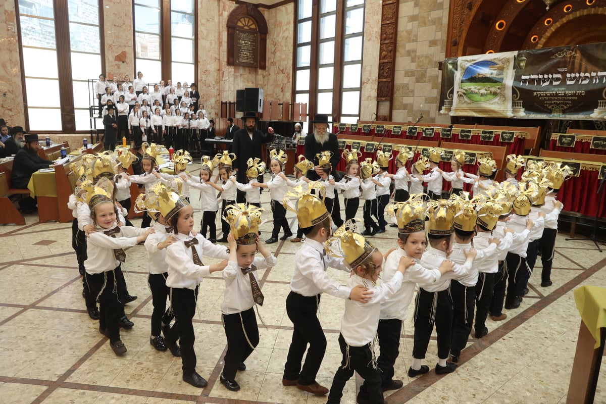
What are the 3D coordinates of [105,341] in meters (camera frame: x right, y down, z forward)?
(-1.71, 1.21, 3.57)

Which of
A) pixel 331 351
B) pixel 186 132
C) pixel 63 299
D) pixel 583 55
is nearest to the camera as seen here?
pixel 331 351

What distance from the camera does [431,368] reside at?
326cm

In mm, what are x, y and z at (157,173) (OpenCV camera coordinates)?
(-2088, -403, 5930)

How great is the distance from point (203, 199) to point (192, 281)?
315 centimetres

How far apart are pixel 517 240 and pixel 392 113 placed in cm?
1095

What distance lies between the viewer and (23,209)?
814 cm

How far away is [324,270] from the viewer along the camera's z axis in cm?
271

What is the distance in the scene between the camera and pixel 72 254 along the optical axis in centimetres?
572

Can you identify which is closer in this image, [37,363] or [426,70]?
[37,363]

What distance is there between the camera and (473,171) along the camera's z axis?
336 inches

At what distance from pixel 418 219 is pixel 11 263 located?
5.29 m

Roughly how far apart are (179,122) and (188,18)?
5133mm

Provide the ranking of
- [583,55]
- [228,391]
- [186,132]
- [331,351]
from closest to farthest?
[228,391]
[331,351]
[583,55]
[186,132]

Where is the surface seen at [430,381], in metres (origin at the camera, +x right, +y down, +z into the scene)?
(0.95, 1.34, 3.07)

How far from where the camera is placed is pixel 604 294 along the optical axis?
2.27 m

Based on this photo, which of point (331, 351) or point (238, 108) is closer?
point (331, 351)

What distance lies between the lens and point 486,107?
432 inches

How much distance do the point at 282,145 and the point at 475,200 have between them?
9.59 meters

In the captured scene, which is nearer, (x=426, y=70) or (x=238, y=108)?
(x=426, y=70)

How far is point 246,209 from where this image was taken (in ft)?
8.82

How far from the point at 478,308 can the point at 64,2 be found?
17319mm

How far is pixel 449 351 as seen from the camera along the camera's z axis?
327 cm
